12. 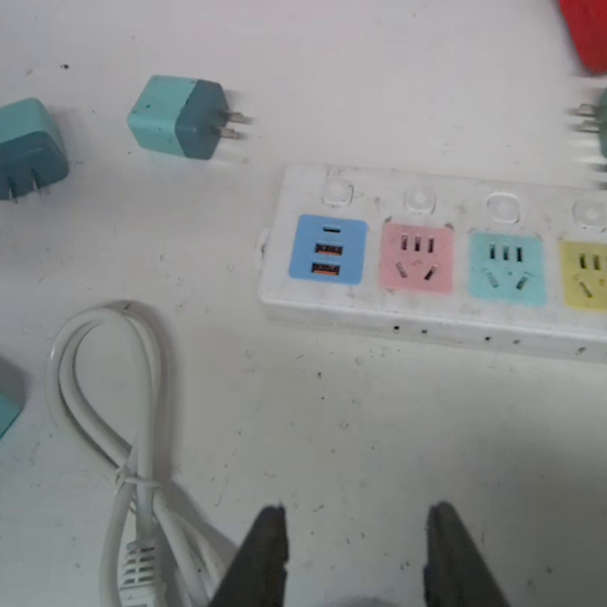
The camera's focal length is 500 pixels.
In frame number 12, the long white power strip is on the right.
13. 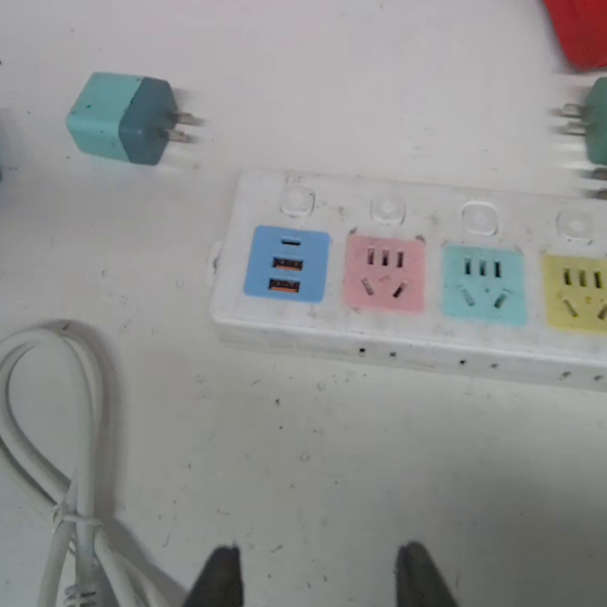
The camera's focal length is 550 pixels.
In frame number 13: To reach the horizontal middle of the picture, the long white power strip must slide left.
